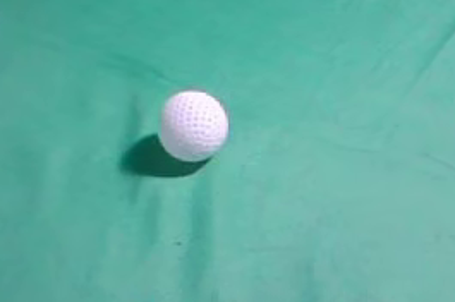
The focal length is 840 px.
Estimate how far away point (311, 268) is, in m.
0.410
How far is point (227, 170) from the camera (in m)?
0.474
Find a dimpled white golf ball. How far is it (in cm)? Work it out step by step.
Pixel: (194, 120)
Endpoints: (194, 91), (194, 162)
Size in pixels = 162 - 91 = 71 px
Real size ≈ 3.9 cm
Depth = focal length * real size / size in pixels = 840 * 3.9 / 71 = 46.1 cm
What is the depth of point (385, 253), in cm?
40.9
